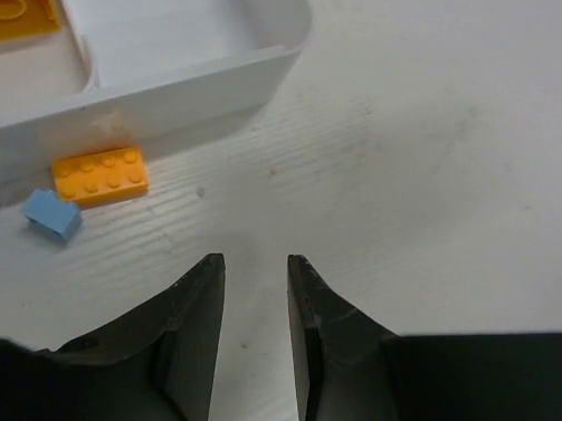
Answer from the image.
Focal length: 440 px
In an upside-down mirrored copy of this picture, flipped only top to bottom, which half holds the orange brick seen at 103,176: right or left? Left.
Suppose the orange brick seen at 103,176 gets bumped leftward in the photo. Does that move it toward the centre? No.
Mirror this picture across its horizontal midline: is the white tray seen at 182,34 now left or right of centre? Left.
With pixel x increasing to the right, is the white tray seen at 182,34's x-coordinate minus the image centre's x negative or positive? Negative.
